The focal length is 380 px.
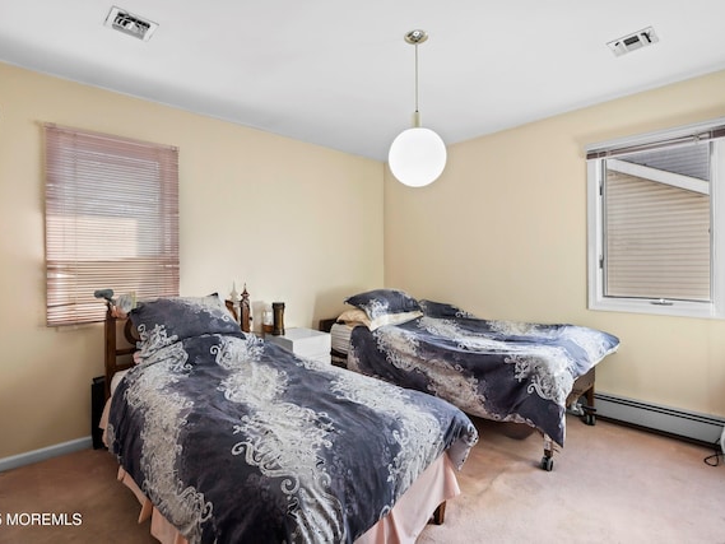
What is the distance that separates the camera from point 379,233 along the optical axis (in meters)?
4.64

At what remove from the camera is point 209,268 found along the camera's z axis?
3.18 meters

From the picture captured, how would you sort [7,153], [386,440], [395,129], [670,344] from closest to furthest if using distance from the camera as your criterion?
[386,440] < [7,153] < [670,344] < [395,129]

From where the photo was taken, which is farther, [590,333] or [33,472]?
[590,333]

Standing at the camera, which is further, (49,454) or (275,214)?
(275,214)

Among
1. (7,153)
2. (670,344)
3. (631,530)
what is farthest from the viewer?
(670,344)

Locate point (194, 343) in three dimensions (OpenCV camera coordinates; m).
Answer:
(-1.01, 0.43, 2.28)

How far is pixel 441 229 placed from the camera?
4.13 meters

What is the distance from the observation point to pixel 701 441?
2627mm

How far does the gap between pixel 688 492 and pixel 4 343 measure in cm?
409

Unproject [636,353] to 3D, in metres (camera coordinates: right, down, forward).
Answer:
(2.11, 0.63, 2.93)

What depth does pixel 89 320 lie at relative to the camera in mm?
2610

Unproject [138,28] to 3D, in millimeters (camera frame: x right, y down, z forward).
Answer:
(-1206, -1309, 2045)

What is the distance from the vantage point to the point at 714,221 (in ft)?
8.57

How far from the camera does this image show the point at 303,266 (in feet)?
12.6

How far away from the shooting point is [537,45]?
221cm

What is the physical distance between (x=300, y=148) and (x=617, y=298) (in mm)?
3144

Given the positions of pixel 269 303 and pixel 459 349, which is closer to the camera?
pixel 459 349

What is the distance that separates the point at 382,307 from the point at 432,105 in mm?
1770

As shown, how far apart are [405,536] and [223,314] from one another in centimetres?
174

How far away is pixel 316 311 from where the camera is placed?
3.97 metres

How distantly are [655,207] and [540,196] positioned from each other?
829mm

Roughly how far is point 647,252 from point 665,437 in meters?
1.36
